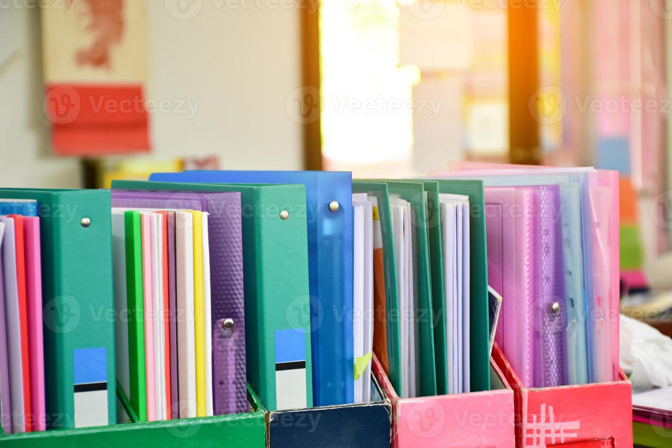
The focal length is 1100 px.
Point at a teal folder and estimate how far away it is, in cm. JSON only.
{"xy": [269, 287], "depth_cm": 126.4}
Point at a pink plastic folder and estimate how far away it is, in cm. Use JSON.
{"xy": [593, 249], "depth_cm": 135.2}
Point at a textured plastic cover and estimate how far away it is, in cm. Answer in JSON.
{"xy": [319, 269], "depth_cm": 129.4}
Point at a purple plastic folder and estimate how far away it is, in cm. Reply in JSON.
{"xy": [218, 280], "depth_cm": 127.7}
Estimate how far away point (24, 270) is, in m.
1.20
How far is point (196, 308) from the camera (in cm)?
124.7
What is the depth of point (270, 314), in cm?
126.4
